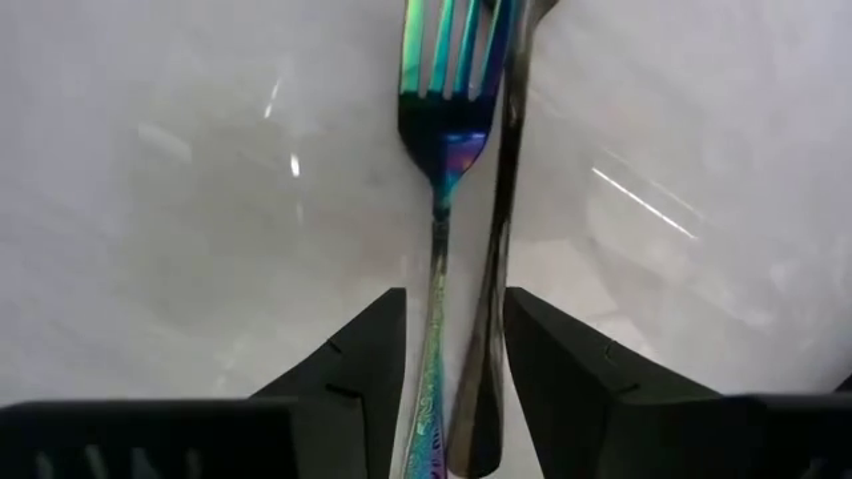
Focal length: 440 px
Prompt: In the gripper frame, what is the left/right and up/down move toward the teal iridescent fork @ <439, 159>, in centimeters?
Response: left 0.6 / up 3.6

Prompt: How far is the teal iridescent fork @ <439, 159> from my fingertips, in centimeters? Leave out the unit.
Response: 3.8

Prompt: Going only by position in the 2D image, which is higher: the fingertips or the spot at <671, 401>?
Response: the fingertips

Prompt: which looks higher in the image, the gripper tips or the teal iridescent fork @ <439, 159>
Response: the teal iridescent fork @ <439, 159>

